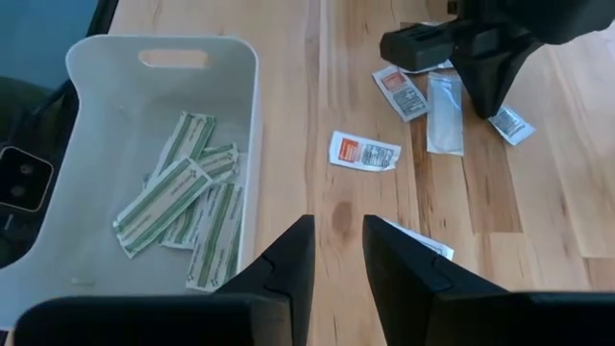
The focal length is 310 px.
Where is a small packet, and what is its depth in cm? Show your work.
Position in the image: (357, 153)
Opposite edges: (329, 146), (396, 162)
Span in the image = √((396 − 329)² + (162 − 146)²) = 69 px
Actual span ≈ 6.2 cm
Distance = focal length × actual span / span in the image = 310 × 6.2 / 69 = 27.9 cm
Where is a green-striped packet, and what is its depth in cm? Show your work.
Position in the image: (174, 190)
Opposite edges: (119, 241), (198, 165)
Span in the image = √((198 − 119)² + (241 − 165)²) = 110 px
Actual span ≈ 8.7 cm
Distance = focal length × actual span / span in the image = 310 × 8.7 / 110 = 24.5 cm
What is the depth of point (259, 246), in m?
0.255
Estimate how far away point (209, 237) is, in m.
0.250
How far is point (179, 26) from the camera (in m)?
0.336
